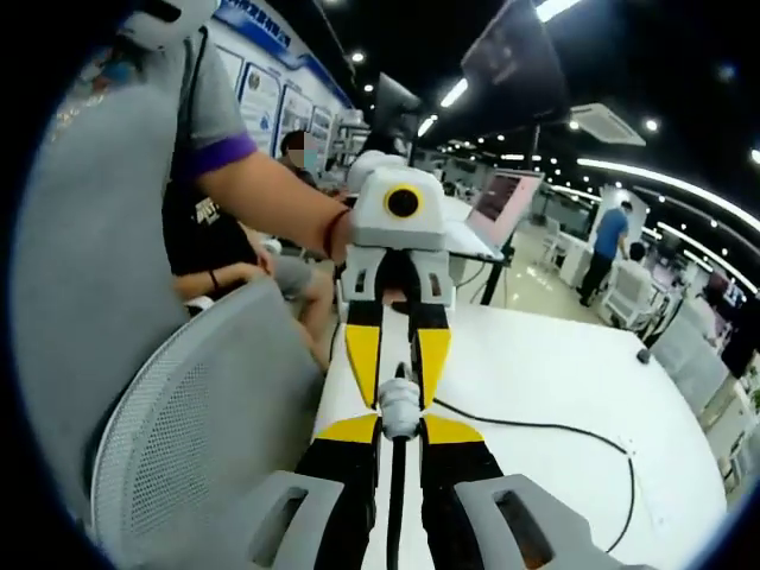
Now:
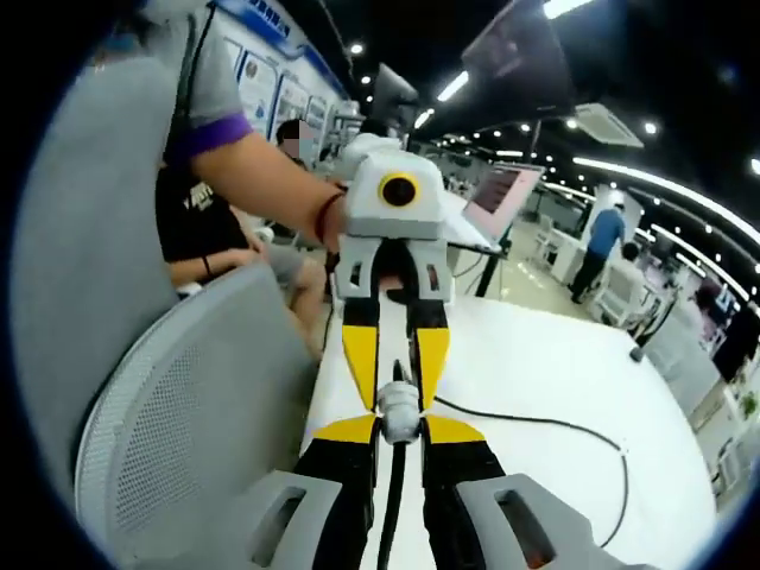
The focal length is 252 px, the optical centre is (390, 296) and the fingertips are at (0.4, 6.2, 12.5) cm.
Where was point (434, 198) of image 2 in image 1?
[436, 210]
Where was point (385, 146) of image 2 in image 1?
[389, 162]
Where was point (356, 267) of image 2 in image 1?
[361, 275]
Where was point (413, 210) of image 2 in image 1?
[416, 221]
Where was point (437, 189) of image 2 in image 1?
[439, 201]
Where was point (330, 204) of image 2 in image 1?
[337, 220]
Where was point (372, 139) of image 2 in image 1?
[377, 156]
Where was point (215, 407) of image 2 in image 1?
[227, 416]
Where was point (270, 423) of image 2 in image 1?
[279, 430]
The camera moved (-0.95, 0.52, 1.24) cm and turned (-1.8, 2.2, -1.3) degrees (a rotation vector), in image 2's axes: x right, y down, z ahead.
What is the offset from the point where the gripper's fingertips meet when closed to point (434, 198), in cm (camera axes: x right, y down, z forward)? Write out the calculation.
Match in image 1: (436, 210)
Lens distortion: small
Corrected for the turn = (436, 210) rotated by (1.8, -2.2, 1.3) degrees = (429, 203)
Shift in x = 429 − 434 = -5 px, too small to triangulate
Estimated depth ≈ 17.2 cm
Right of the camera ≈ 3.1 cm
Down from the camera ≈ -7.1 cm
From the fingertips = (right, down, depth) − fingertips = (3.1, -7.1, 17.2) − (0.4, 6.2, 12.5) = (2.7, -13.3, 4.7) cm
If I closed now, would that point be between the fingertips? no
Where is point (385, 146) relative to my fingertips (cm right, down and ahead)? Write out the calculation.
Match in image 1: (389, 162)
Lens distortion: too large to triangulate
Estimated depth ≈ 18.0 cm
Right of the camera ≈ -0.4 cm
Down from the camera ≈ -12.3 cm
From the fingertips = (right, down, depth) − fingertips = (-0.4, -12.3, 18.0) − (0.4, 6.2, 12.5) = (-0.8, -18.5, 5.5) cm
If I closed now, would that point be between the fingertips? no
